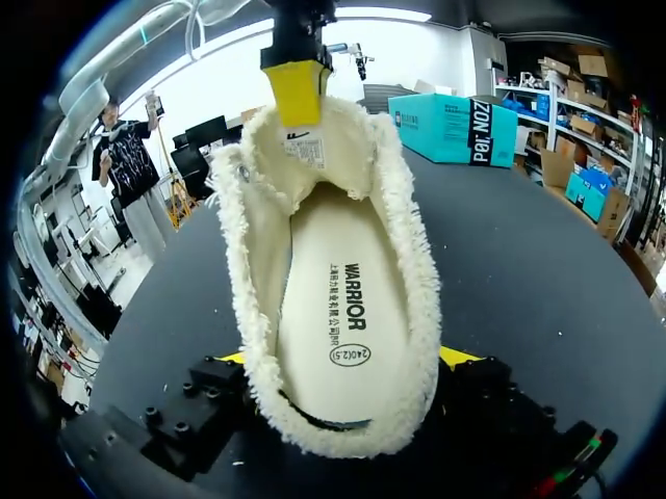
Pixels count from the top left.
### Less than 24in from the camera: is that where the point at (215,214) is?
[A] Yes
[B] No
A

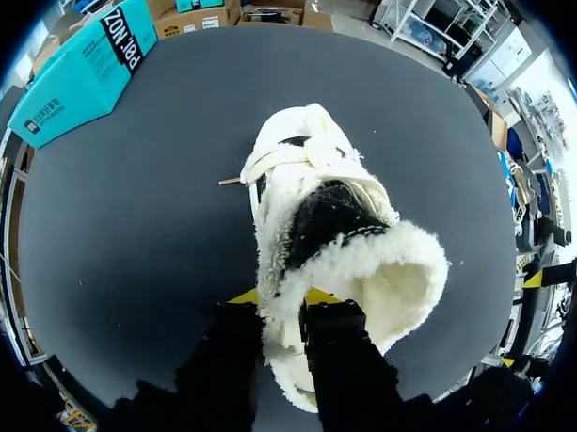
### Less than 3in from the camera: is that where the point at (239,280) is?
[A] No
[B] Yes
A

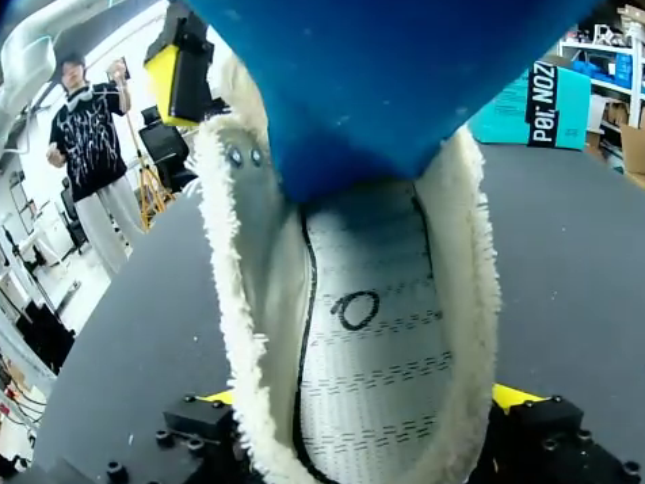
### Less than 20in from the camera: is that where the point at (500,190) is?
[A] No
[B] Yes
B

